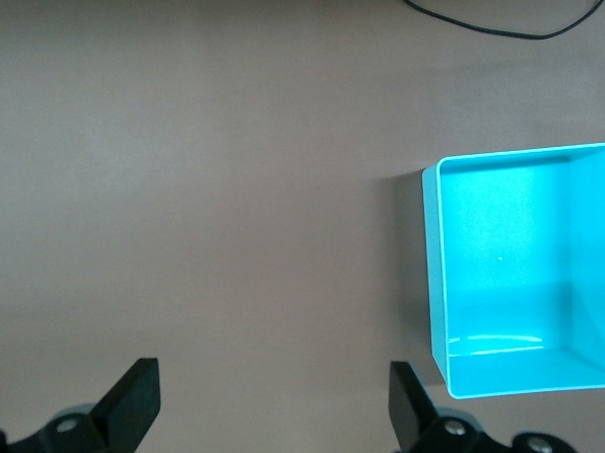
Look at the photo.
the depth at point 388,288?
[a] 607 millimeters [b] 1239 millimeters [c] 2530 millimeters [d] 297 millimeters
[a]

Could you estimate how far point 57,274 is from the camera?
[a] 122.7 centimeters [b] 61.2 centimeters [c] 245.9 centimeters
[b]

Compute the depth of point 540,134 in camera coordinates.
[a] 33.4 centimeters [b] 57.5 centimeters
[b]

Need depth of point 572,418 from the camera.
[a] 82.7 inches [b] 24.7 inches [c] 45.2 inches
[b]

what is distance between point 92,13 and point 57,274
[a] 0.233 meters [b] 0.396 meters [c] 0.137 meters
[b]

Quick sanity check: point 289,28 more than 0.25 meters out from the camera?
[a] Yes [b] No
[a]

